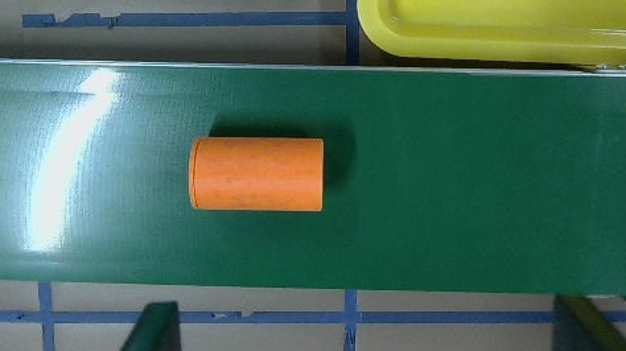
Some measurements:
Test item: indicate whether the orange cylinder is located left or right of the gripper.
Left.
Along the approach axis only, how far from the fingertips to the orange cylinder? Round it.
Approximately 21 centimeters.
